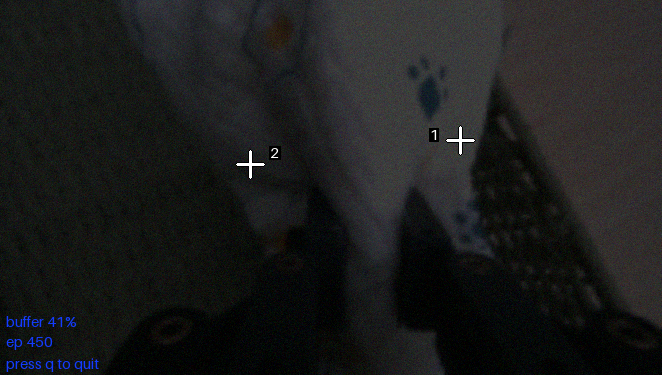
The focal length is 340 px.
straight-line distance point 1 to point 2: 6.6 cm.
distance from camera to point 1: 10.8 cm.
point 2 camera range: 10.1 cm.
